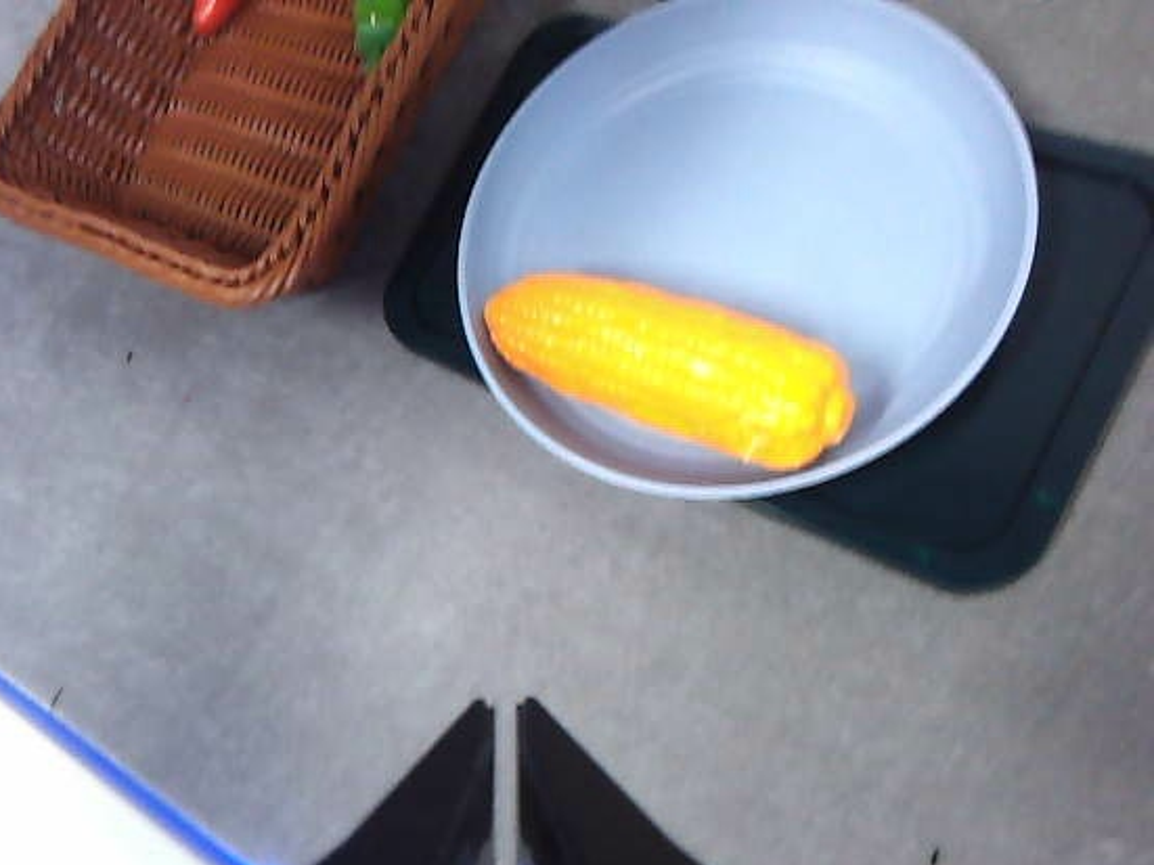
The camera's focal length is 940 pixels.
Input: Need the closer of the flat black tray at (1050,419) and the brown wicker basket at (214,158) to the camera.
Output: The flat black tray
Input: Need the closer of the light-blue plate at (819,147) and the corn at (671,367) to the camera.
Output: The corn
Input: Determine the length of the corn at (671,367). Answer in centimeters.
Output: Approximately 14 centimeters
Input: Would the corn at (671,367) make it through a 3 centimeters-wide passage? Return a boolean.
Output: False
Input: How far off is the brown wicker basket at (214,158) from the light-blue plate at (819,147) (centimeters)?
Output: Approximately 28 centimeters
